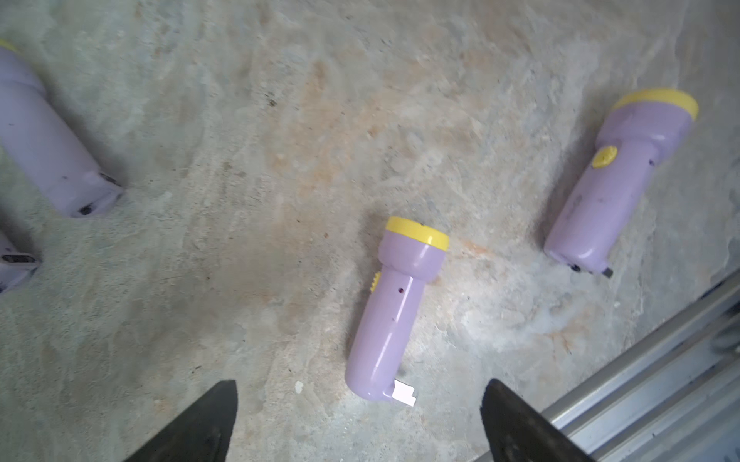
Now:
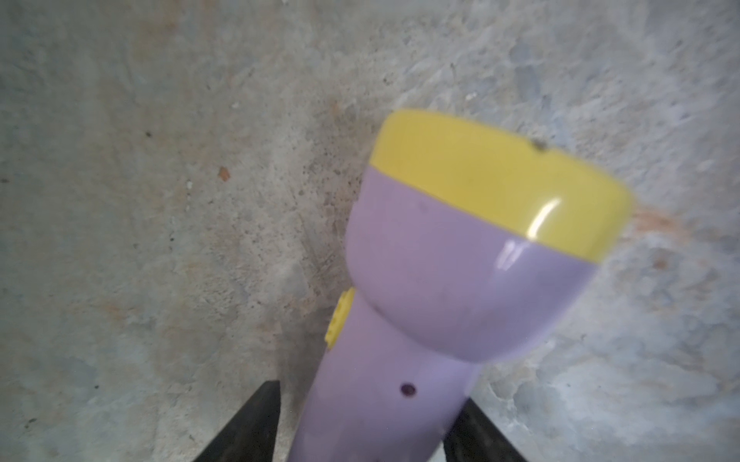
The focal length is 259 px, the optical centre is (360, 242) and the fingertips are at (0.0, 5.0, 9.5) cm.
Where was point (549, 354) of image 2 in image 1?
[457, 306]
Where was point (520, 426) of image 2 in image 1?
[451, 346]
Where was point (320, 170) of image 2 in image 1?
[362, 233]
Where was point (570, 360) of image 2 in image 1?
[465, 309]
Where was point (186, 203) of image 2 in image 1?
[308, 246]
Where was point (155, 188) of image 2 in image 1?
[296, 240]
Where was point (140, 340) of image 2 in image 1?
[274, 311]
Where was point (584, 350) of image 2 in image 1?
[470, 304]
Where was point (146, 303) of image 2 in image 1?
[281, 291]
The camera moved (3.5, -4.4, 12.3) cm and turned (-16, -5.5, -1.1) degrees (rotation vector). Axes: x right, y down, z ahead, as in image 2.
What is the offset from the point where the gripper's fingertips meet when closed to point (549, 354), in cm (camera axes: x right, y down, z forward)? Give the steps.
In image 1: (457, 306)
Lens distortion: small
With the camera's turn undone = (457, 306) rotated by (16, 5.5, 1.1) degrees = (483, 236)
Parallax in y = 236 - 354 = -118 px
Pixels from centre = 236 - 242 = -6 px
Depth = (focal length * move down - pixels from centre * move ahead) / parallax = (259 * (-4.4) - (-6) * 12.3) / (-118) = (-1139.6 - (-73.8)) / (-118) = -1065.8 / (-118) = 9.0 cm
Right of the camera ≈ 6.6 cm
Down from the camera ≈ 3.7 cm
From the fingertips = (right, down, depth) - fingertips = (6.6, 3.7, 9.0) - (0.0, 5.0, 9.5) = (6.6, -1.3, -0.5) cm
Would closing now pinch that exact spot? no
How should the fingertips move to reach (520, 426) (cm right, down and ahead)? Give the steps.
In image 1: (451, 346)
Lens distortion: small
With the camera's turn undone = (451, 346) rotated by (16, 5.5, 1.1) degrees = (471, 273)
Parallax in y = 273 - 426 = -153 px
Pixels from centre = 273 - 242 = 31 px
Depth = (focal length * move down - pixels from centre * move ahead) / parallax = (259 * (-4.4) - 31 * 12.3) / (-153) = (-1139.6 - 381.3) / (-153) = -1520.9 / (-153) = 9.9 cm
Right of the camera ≈ 6.2 cm
Down from the camera ≈ 6.6 cm
From the fingertips = (right, down, depth) - fingertips = (6.2, 6.6, 9.9) - (0.0, 5.0, 9.5) = (6.2, 1.6, 0.4) cm
Would closing now pinch that exact spot? no
